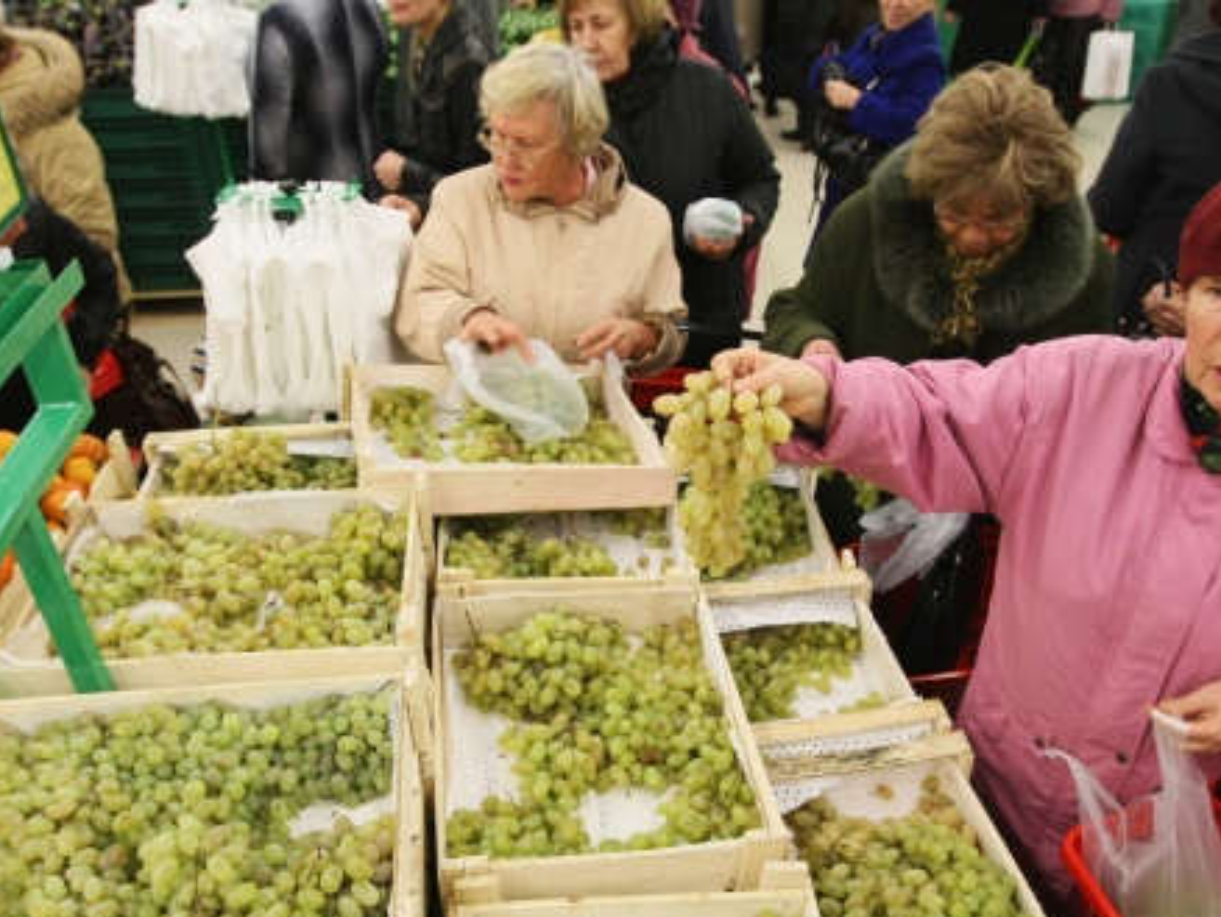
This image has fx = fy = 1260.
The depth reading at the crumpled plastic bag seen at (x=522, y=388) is one hundred eighty-three centimetres.
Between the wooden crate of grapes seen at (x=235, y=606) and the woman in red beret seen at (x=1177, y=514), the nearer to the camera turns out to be the woman in red beret.
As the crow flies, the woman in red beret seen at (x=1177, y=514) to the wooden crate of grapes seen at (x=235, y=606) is one hundred eight centimetres.
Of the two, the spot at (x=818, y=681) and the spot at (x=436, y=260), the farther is the spot at (x=436, y=260).
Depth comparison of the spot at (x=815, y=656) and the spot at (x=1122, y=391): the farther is the spot at (x=815, y=656).
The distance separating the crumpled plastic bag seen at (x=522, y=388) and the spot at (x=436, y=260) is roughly twenty-six centimetres.
